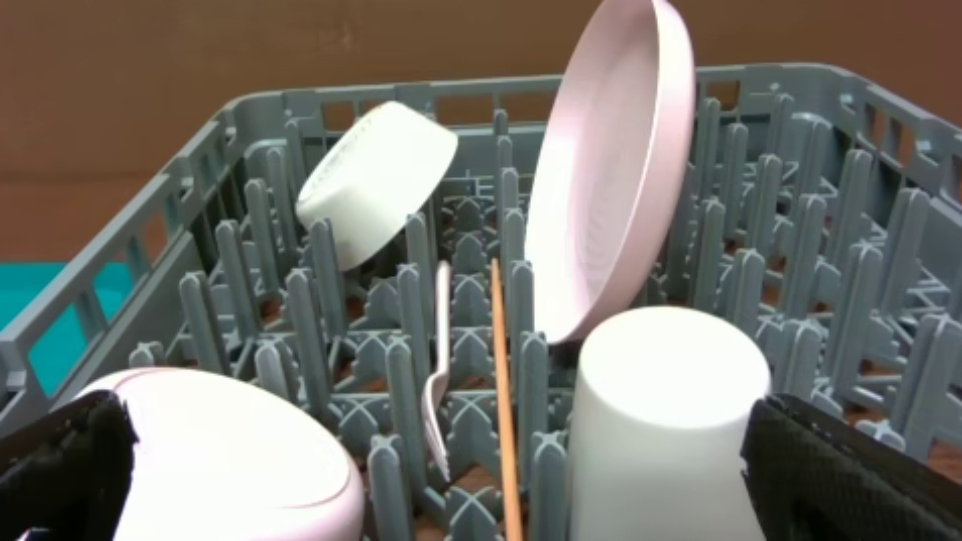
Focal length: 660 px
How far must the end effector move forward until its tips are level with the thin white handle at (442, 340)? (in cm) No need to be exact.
21 centimetres.
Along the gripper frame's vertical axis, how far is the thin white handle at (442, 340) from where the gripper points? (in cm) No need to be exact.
Down 15 centimetres.
